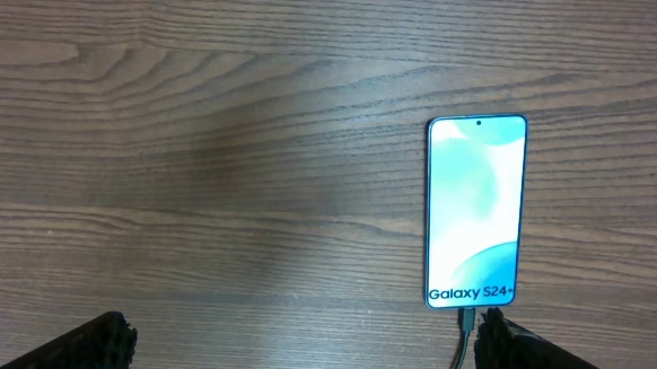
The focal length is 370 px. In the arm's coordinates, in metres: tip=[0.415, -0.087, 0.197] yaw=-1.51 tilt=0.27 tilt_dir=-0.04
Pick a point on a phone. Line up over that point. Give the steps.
Phone: at (474, 142)
Spot straight below the gripper: (300, 197)
Gap right in the picture ≈ 0.131 m
Gap up in the picture ≈ 0.045 m
Picture right, in the arm's axes = (cos(yaw), sin(yaw)) = (cos(-1.51), sin(-1.51)) = (0.061, -0.998)
Picture up, in the arm's axes = (-sin(yaw), cos(yaw)) = (0.998, 0.061)
Move = gap right · picture right + gap up · picture up = 0.131 · (0.061, -0.998) + 0.045 · (0.998, 0.061) = (0.053, -0.128) m
New position = tip + move = (0.415, -0.087) + (0.053, -0.128) = (0.468, -0.215) m
Length of the move = √(0.053² + (-0.128)²) = 0.139 m
Lined up before the move (within 0.02 m)? 0.139 ≥ 0.02, so no
